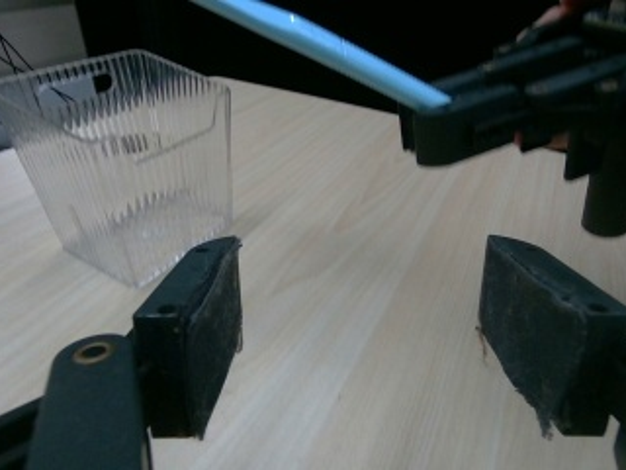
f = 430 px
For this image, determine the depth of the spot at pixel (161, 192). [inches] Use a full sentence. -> Relative to the camera, the spot at pixel (161, 192) sits at a depth of 10.2 in.
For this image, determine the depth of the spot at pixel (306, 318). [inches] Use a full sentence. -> Relative to the camera, the spot at pixel (306, 318) sits at a depth of 10.4 in.
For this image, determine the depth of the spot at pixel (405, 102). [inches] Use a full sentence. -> Relative to the camera, the spot at pixel (405, 102) sits at a depth of 6.2 in.
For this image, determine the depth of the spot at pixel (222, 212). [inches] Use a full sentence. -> Relative to the camera, the spot at pixel (222, 212) sits at a depth of 12.7 in.
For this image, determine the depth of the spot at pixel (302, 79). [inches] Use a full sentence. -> Relative to the camera, the spot at pixel (302, 79) sits at a depth of 44.6 in.
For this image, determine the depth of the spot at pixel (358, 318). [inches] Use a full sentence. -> Relative to the camera, the spot at pixel (358, 318) sits at a depth of 10.5 in.
